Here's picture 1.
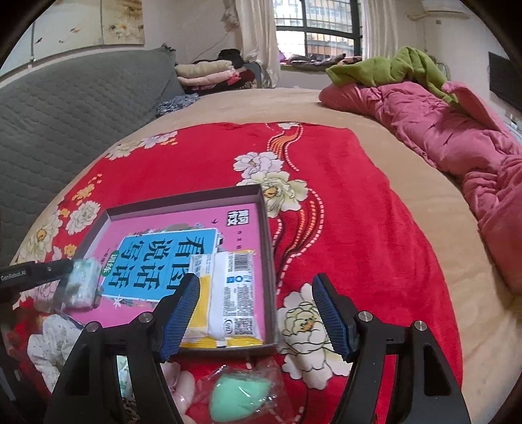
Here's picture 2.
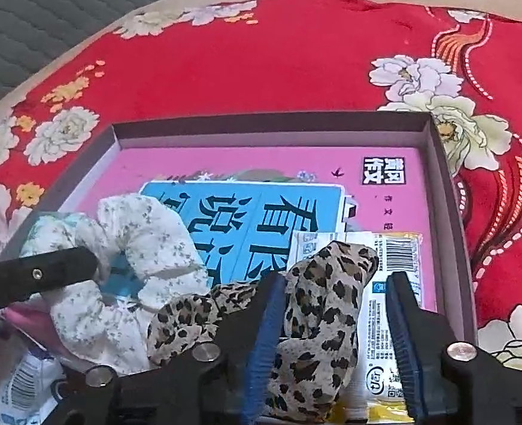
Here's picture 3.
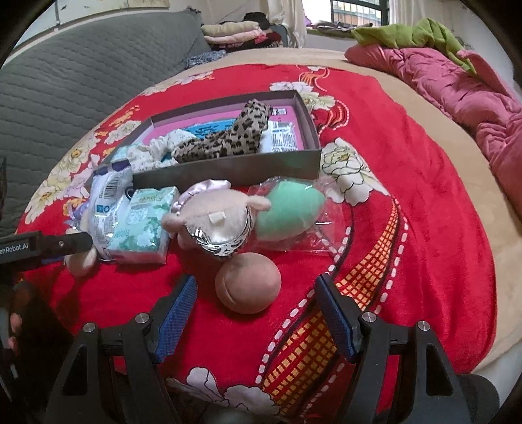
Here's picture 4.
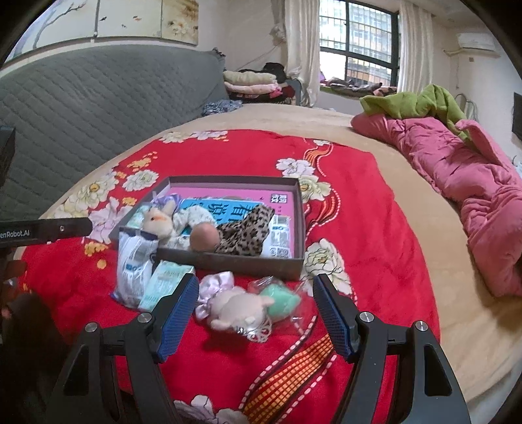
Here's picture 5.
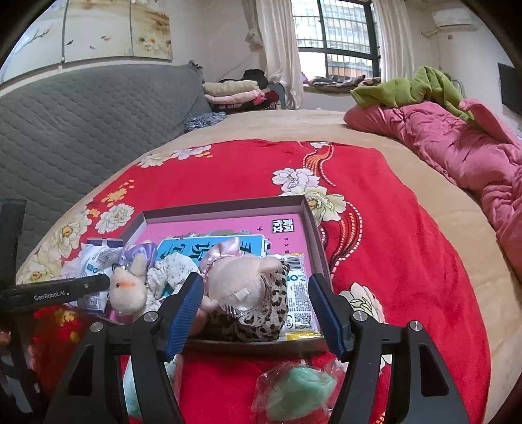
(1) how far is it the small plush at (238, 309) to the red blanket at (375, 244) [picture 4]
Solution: About 249 mm
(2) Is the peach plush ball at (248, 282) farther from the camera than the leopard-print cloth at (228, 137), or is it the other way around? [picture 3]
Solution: The leopard-print cloth
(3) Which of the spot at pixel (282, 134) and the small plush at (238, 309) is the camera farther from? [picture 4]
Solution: The spot at pixel (282, 134)
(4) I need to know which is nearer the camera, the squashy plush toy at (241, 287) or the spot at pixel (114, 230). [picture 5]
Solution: The squashy plush toy at (241, 287)
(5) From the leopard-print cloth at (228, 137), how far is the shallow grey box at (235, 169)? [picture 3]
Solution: About 30 mm
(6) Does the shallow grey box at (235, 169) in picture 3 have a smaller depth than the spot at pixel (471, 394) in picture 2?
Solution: No
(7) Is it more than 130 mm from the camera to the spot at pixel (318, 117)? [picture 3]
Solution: Yes
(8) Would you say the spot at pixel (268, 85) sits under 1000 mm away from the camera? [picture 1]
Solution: No
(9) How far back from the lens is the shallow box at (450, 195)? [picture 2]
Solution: About 191 mm
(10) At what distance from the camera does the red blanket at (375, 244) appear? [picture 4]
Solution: About 289 mm
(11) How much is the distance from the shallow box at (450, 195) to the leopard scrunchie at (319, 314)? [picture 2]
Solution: About 119 mm
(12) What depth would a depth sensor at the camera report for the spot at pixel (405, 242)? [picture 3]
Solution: About 112 mm
